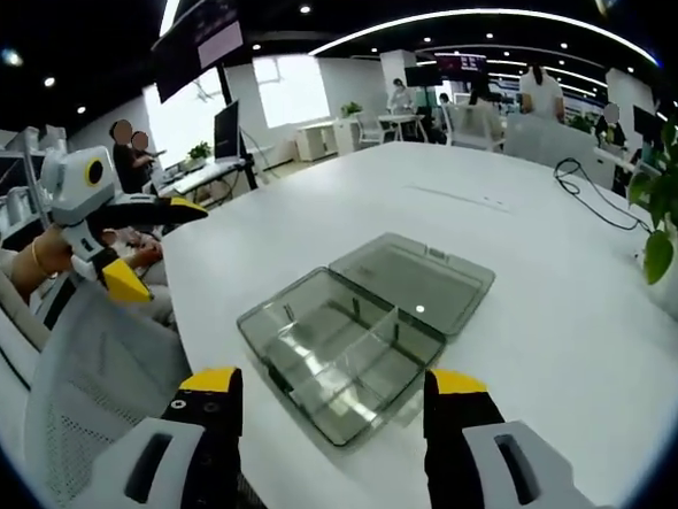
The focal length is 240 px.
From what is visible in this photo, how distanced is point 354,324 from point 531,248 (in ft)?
0.982

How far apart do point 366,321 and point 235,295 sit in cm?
19.6

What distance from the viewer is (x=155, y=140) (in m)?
3.108

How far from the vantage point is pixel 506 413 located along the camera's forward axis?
13.2 cm

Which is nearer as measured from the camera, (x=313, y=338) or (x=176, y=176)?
(x=313, y=338)

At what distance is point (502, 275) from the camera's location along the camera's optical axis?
264 millimetres

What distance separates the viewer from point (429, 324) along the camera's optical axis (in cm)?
19.7

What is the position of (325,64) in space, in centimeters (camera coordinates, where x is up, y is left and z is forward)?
(443.2, 27.9, 439.4)

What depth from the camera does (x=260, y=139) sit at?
14.262 ft

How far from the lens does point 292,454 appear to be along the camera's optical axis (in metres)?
0.142

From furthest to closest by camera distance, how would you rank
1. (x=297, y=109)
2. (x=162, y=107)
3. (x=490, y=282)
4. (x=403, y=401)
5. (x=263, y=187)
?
(x=297, y=109) → (x=162, y=107) → (x=263, y=187) → (x=490, y=282) → (x=403, y=401)

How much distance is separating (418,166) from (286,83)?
197.48 inches

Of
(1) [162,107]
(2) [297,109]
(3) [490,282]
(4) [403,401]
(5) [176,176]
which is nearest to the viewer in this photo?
(4) [403,401]

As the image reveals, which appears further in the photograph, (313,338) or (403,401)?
(313,338)

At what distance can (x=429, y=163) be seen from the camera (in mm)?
726

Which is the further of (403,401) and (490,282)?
(490,282)

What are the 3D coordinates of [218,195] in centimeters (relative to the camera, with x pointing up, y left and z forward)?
(93.6, 187.7, 341.3)

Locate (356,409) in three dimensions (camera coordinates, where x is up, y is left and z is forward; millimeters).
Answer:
(-127, -15, 170)

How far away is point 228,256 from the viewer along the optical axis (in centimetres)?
42.8

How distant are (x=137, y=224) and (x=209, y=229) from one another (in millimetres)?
391

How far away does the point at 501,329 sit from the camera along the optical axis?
202mm

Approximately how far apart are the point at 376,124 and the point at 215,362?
11.844 ft

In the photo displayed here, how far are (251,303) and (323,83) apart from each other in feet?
19.171
